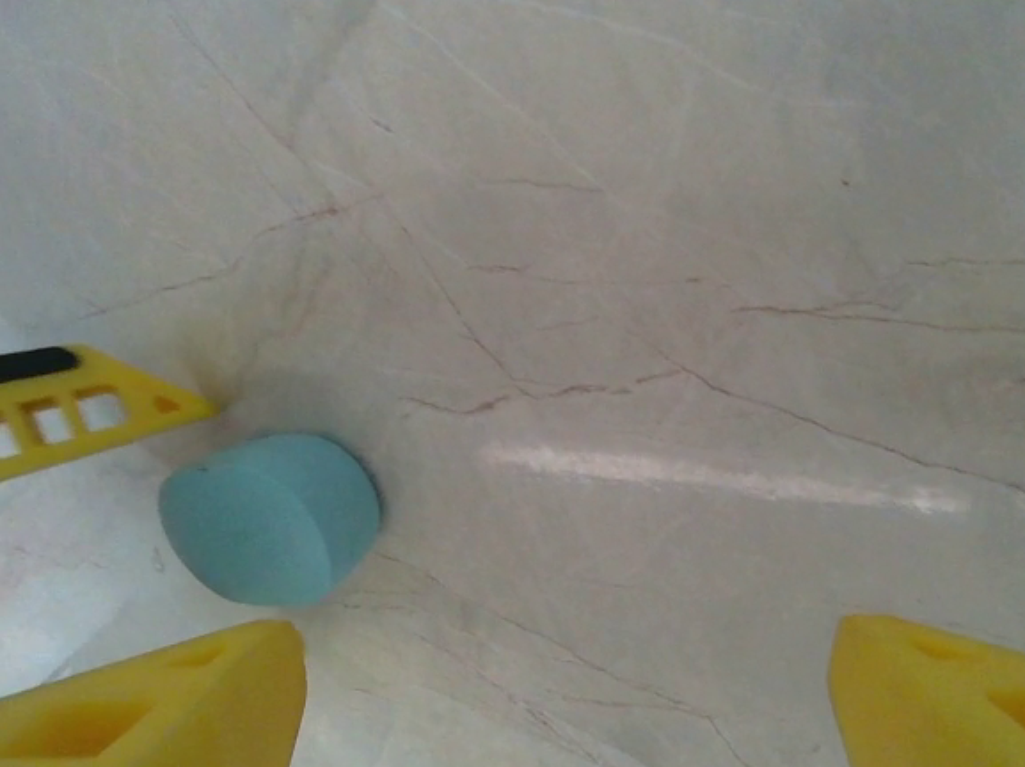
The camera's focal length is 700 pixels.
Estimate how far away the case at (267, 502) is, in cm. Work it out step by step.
Real span ≈ 4.2 cm
Edge pixels: (245, 443), (306, 604)
Span in pixels = sqrt((306 - 245)^2 + (604 - 443)^2) = 172 px
Depth = focal length * real span / span in pixels = 700 * 4.2 / 172 = 17.1 cm
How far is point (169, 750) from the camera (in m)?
0.064
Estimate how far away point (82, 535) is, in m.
0.256
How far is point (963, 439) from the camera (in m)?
0.115
